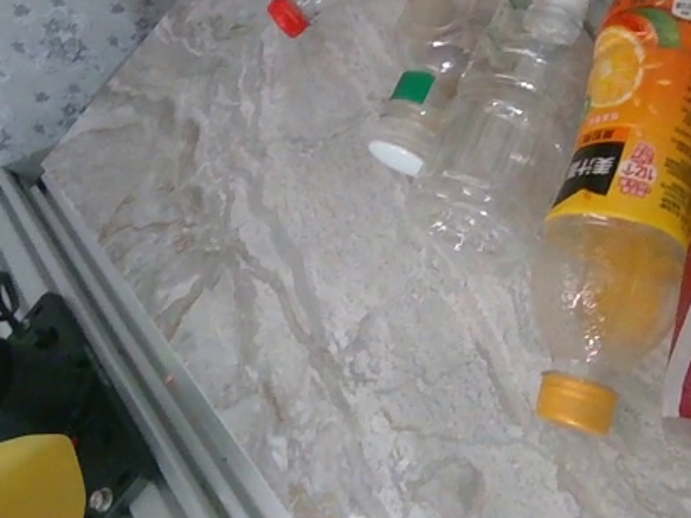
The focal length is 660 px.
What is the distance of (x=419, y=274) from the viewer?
366 mm

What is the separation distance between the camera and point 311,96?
1.544 feet

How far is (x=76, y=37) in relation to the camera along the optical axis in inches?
25.69

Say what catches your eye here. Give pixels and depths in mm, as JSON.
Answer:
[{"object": "metal rail", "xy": [177, 416], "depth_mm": 425}]

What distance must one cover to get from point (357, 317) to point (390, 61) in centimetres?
18.2

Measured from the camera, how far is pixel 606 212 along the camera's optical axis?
25.6 centimetres

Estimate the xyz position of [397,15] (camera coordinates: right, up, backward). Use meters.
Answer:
(0.037, 0.173, -0.455)

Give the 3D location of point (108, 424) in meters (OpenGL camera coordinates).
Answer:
(-0.152, -0.106, -0.442)

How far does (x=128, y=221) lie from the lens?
0.530 metres

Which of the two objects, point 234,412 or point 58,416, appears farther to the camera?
point 58,416

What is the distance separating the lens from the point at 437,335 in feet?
1.137

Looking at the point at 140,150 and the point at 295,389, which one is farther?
the point at 140,150

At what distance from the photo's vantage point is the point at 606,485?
27.8cm

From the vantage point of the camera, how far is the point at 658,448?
27.2 centimetres

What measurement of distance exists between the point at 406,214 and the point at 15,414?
26.3 cm

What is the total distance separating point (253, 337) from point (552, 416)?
20.9 centimetres

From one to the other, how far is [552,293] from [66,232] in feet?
1.451
